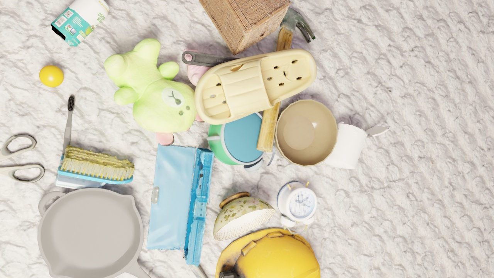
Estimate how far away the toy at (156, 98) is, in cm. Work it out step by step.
Endpoints: (120, 54), (186, 131)
True span ≈ 19.7 cm
Span in the image = √((186 - 120)² + (131 - 54)²) = 101 px
Focal length ≈ 350 px
Distance from the camera = focal length × true span / span in the image = 350 × 19.7 / 101 = 68.3 cm
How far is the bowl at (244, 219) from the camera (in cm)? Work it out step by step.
Endpoints: (214, 238), (273, 207)
True span ≈ 14.4 cm
Span in the image = √((273 - 214)² + (238 - 207)²) = 67 px
Distance from the camera = focal length × true span / span in the image = 350 × 14.4 / 67 = 75.2 cm
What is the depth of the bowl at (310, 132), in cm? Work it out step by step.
Endpoints: (305, 99), (305, 166)
True span ≈ 15.4 cm
Span in the image = 166 - 99 = 67 px
Distance from the camera = focal length × true span / span in the image = 350 × 15.4 / 67 = 80.4 cm
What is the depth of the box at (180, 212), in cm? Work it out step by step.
Endpoints: (200, 148), (186, 263)
True span ≈ 23.7 cm
Span in the image = √((200 - 186)² + (263 - 148)²) = 116 px
Distance from the camera = focal length × true span / span in the image = 350 × 23.7 / 116 = 71.5 cm
